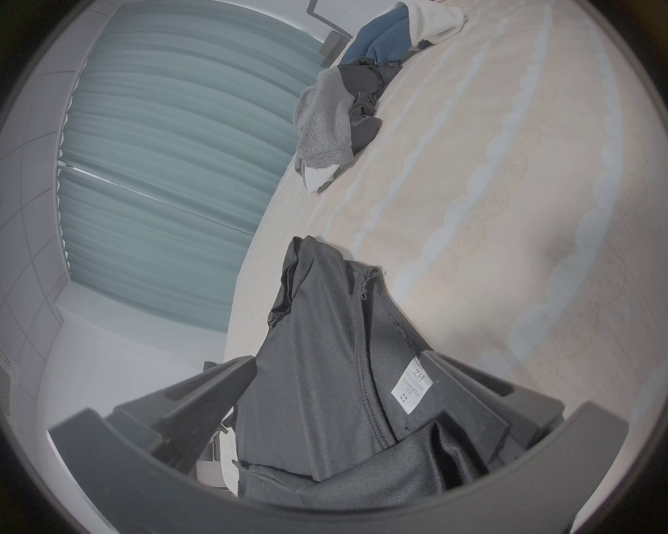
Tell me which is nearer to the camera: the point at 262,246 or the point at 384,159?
the point at 384,159

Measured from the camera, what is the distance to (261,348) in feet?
1.105

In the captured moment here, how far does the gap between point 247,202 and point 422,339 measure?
1.682 m

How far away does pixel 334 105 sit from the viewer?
21.8 centimetres

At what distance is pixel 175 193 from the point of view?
1178 mm

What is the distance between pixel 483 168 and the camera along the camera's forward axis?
0.302 ft

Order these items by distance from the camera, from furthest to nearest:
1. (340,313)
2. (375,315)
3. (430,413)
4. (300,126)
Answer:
(300,126) > (340,313) > (375,315) > (430,413)

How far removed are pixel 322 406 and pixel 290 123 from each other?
5.383 feet

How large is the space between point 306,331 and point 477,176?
0.221 m

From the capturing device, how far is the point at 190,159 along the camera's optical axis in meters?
1.076

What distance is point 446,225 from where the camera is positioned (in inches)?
4.30

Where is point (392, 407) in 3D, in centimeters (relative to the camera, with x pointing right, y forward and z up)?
(3.9, 9.7, -9.1)

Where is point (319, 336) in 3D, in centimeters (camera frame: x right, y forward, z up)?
(-1.4, 18.3, -7.2)

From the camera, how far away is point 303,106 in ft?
0.852

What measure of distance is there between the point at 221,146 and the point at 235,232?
2.555 ft

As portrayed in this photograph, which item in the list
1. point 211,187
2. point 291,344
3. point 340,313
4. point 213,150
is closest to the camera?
point 340,313

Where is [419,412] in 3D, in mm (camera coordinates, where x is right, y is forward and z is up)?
(50, 81, -84)

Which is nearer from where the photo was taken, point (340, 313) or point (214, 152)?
point (340, 313)

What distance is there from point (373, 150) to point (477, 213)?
184mm

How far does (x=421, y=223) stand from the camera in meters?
0.128

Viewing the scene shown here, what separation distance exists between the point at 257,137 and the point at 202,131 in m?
0.449

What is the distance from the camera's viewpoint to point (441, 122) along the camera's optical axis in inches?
5.11

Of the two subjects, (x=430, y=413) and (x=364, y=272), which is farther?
(x=364, y=272)
